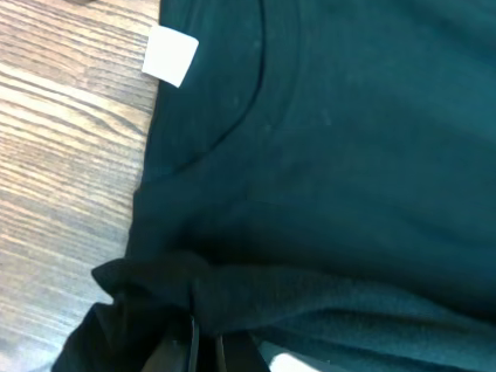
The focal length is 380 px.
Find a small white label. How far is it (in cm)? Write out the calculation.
Pixel: (173, 46)
Edge pixels: (158, 78), (176, 32)
Span in the image = sqrt((176 - 158)**2 + (78 - 32)**2) = 49 px
Real span ~ 2.7 cm
Distance = focal length * real span / span in the image = 380 * 2.7 / 49 = 20.9 cm
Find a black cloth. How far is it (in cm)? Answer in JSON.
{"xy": [357, 227], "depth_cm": 22.5}
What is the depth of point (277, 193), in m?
0.222
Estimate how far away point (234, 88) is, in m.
0.217
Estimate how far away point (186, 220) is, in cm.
22.0
